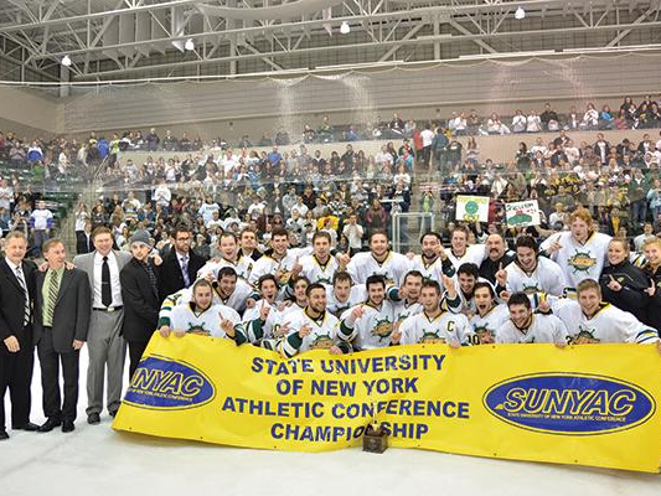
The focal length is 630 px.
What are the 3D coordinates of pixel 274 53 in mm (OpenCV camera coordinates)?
(-1901, -6618, 21350)

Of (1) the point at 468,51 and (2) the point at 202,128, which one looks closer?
(2) the point at 202,128

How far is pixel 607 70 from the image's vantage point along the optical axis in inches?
527

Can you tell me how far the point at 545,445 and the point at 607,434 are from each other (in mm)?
342

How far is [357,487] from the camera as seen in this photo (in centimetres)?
327

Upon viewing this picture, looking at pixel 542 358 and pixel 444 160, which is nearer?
pixel 542 358

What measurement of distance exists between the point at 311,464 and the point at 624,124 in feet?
34.6

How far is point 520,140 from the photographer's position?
11.7 metres

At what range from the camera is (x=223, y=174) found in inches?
464

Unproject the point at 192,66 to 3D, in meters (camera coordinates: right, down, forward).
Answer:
(-5.38, -7.11, 24.53)

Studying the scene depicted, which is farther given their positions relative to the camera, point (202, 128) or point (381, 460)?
point (202, 128)

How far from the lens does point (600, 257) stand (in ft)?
15.6

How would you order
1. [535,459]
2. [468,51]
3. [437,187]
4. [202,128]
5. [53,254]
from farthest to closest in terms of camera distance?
1. [468,51]
2. [202,128]
3. [437,187]
4. [53,254]
5. [535,459]

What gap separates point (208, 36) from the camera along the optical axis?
1878 cm

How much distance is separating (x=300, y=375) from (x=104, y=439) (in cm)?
140

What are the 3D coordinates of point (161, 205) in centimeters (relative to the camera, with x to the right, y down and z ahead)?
(-314, -80, 1170)

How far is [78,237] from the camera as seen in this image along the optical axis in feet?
36.4

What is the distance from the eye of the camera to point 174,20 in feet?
59.0

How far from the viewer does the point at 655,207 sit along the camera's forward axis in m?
9.43

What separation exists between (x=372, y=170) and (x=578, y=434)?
26.6ft

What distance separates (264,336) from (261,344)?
9 centimetres

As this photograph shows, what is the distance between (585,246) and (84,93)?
11849 millimetres

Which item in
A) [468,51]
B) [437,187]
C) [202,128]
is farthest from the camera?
[468,51]
